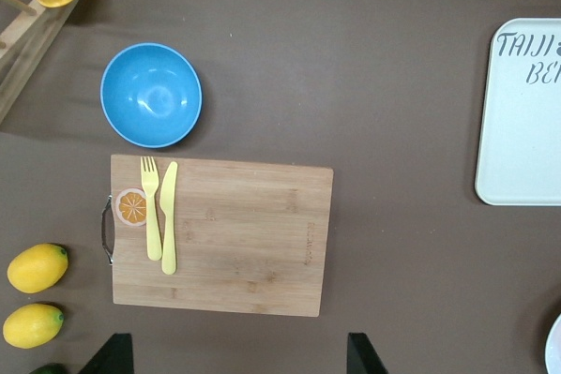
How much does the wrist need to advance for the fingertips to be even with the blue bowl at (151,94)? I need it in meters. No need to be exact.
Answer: Roughly 0.36 meters.
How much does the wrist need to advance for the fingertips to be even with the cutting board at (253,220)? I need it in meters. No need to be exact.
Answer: Roughly 0.39 meters.
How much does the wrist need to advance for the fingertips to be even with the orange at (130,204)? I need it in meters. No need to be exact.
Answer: Roughly 0.38 meters.
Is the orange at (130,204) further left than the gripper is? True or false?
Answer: True.
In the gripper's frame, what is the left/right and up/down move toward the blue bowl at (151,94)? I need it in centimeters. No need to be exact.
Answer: Shift 15 centimeters to the left and 19 centimeters up.
